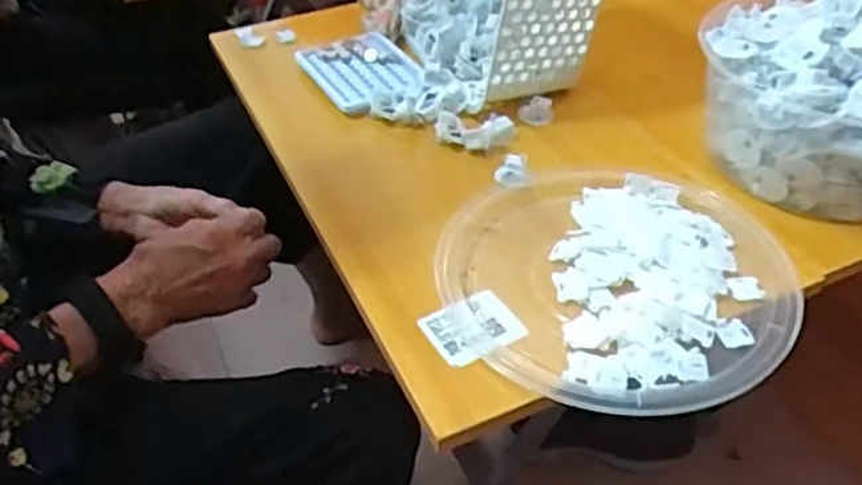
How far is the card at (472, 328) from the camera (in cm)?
50.2
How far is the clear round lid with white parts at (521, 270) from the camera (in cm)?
52.5
